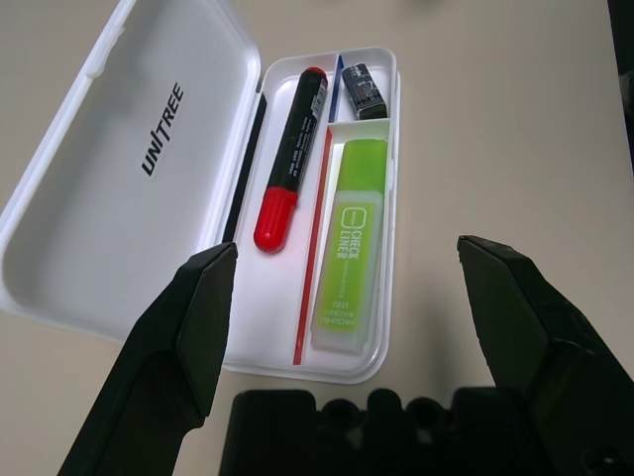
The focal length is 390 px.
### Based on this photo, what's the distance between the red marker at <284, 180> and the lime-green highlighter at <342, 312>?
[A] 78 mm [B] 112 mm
[A]

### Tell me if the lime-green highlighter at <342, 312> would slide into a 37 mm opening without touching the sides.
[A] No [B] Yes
[B]

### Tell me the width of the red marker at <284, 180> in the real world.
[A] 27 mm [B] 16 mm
[B]

